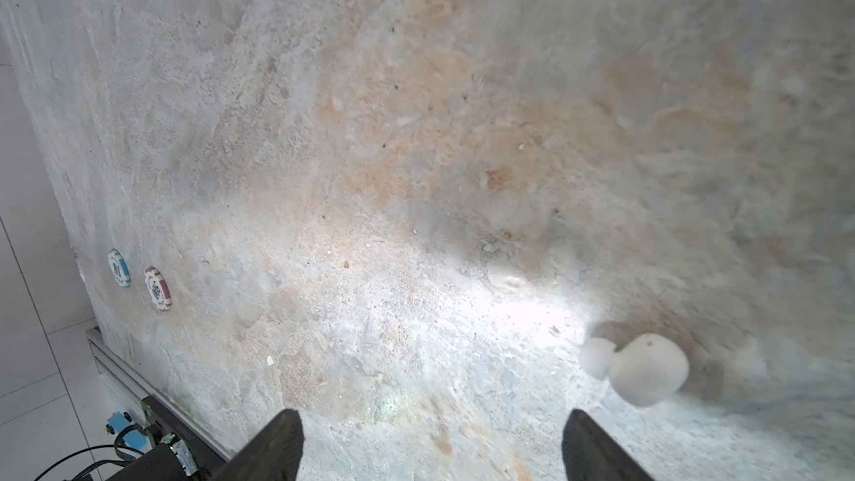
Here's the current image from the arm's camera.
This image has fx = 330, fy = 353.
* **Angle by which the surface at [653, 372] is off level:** 1 degree
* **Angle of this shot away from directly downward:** 35 degrees
